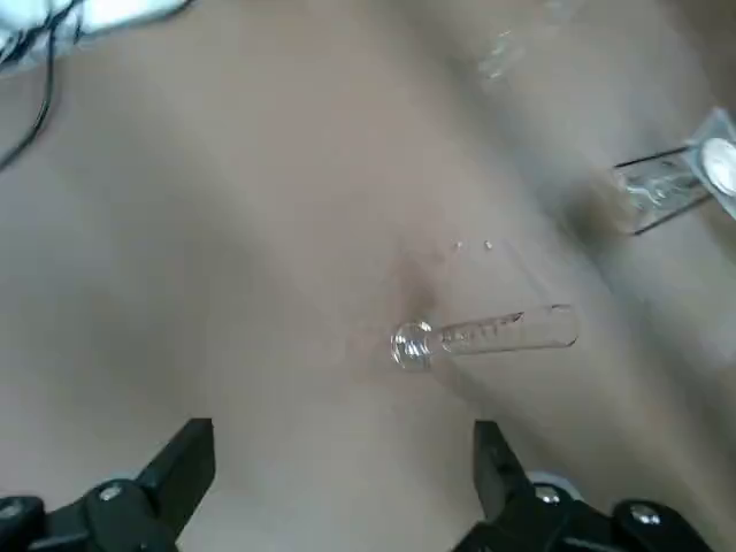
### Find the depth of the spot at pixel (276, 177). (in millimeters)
506 mm

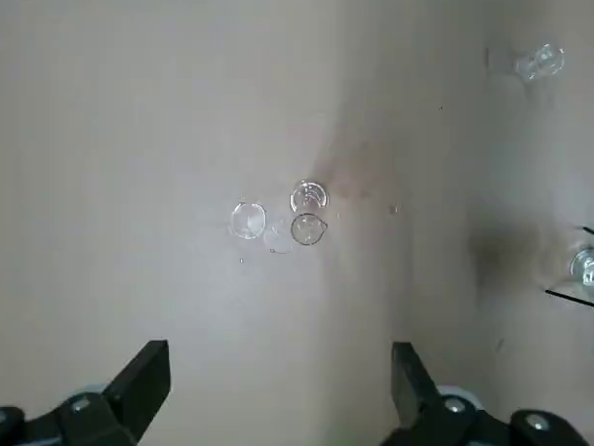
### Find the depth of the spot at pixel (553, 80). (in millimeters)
543 mm

